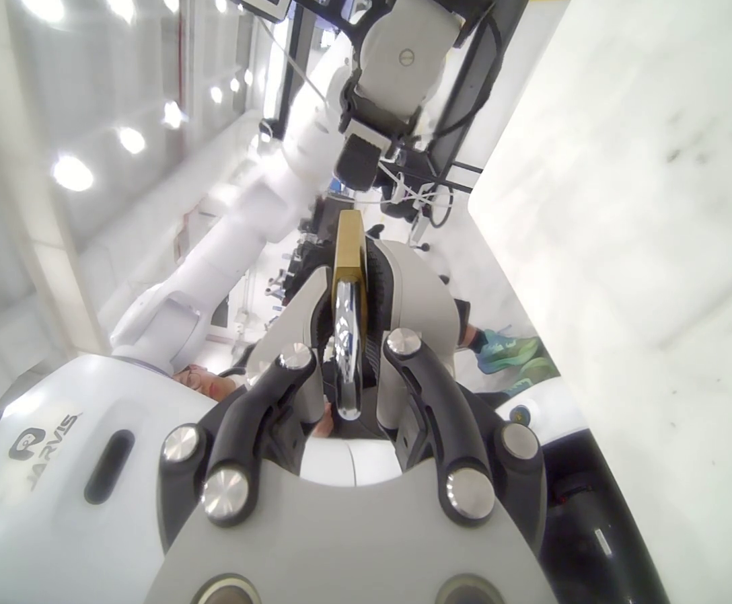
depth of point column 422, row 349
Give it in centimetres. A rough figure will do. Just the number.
9
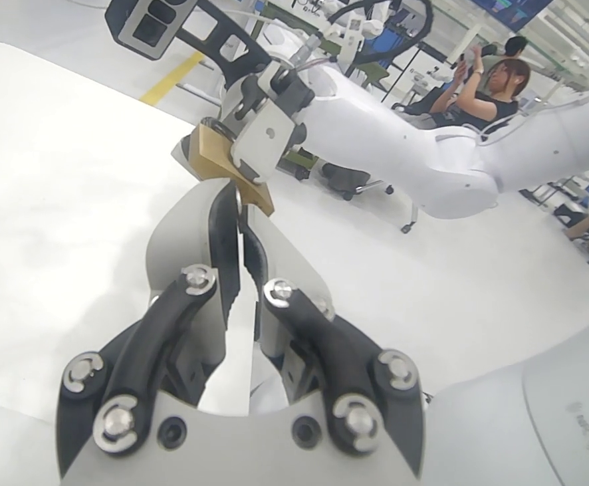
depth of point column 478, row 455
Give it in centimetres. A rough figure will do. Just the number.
34
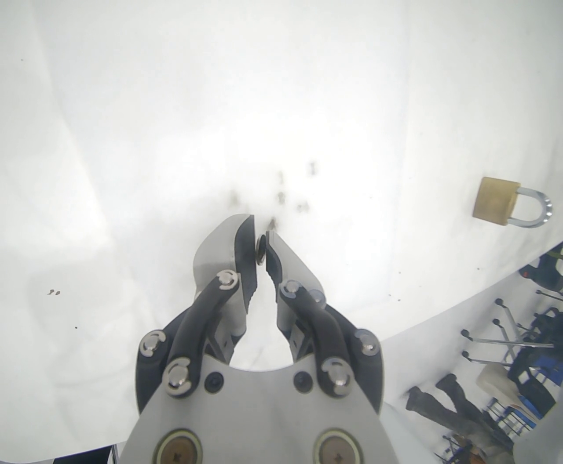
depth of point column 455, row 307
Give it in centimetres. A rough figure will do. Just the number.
158
